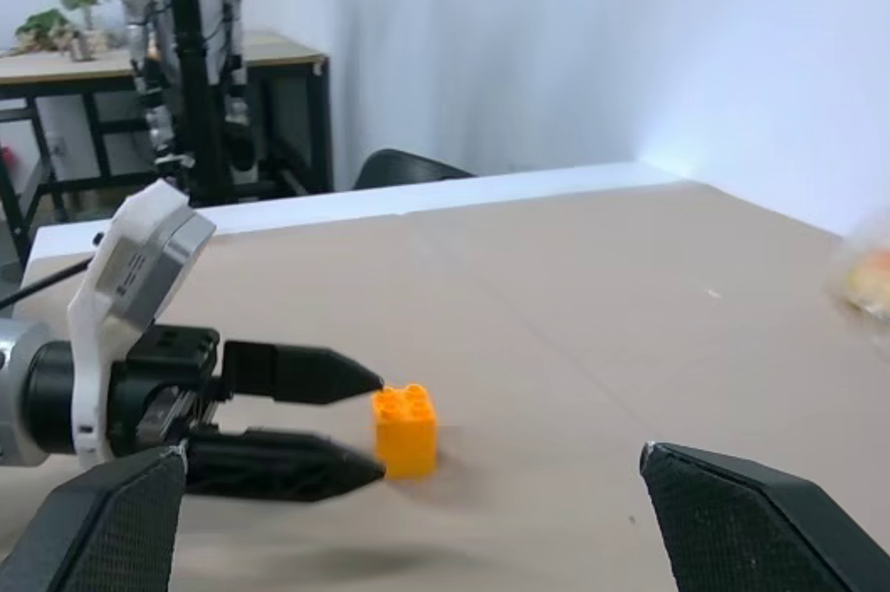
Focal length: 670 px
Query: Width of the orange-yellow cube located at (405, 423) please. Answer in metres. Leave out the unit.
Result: 0.030
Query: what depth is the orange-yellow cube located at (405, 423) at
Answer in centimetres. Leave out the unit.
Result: 32.8
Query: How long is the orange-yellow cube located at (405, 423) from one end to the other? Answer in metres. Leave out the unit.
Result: 0.046
